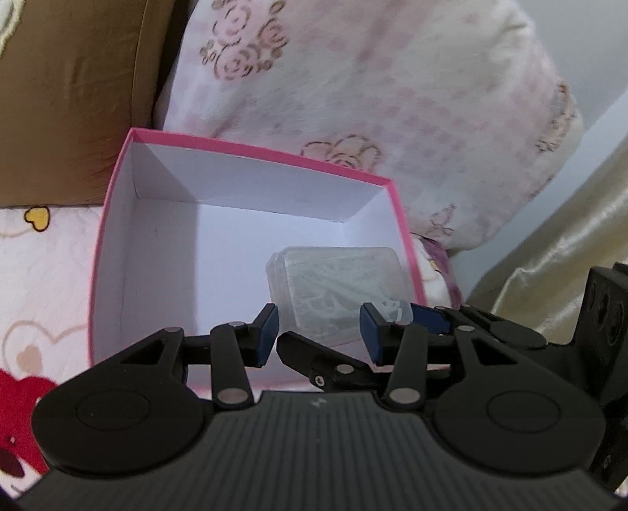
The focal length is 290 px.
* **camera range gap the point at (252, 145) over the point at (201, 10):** 105 mm
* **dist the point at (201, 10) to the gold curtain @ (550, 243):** 699 mm
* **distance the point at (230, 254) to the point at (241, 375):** 260 mm
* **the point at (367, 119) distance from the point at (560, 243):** 515 mm
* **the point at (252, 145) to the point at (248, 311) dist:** 169 mm
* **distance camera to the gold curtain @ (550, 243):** 485 mm
